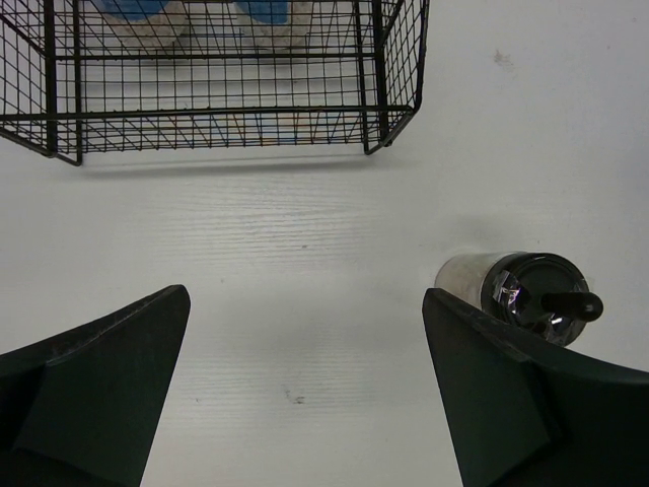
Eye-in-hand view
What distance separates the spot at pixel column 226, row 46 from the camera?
342 mm
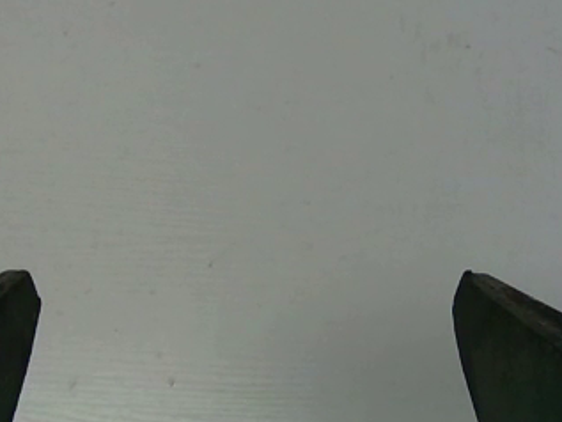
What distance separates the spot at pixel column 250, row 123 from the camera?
438 mm
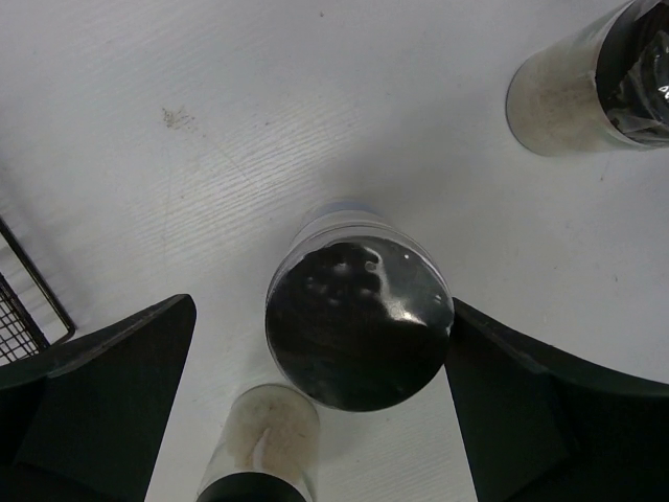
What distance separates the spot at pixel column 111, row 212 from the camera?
258 mm
